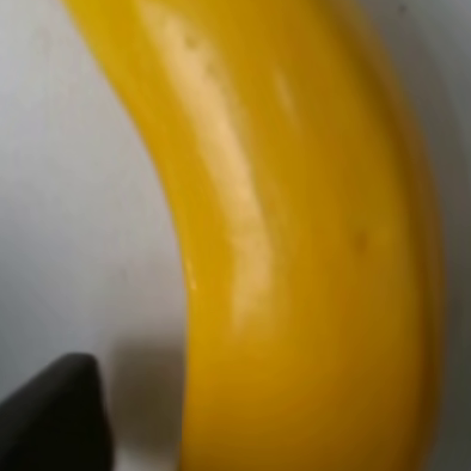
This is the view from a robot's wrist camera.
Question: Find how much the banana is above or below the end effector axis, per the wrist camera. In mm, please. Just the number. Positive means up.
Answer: 54

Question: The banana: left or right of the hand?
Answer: left

